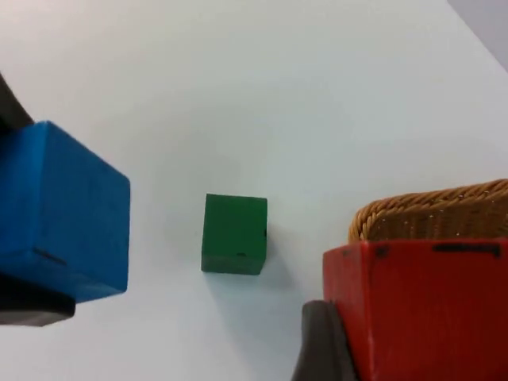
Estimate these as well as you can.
(1) Quick check: width of the green cube at (x=234, y=234)?
Solution: Best guess: 48 mm.
(2) In terms of depth, which comes first from the camera: the green cube at (x=234, y=234) or the red cube at (x=421, y=305)?
Solution: Pretty sure it's the red cube.
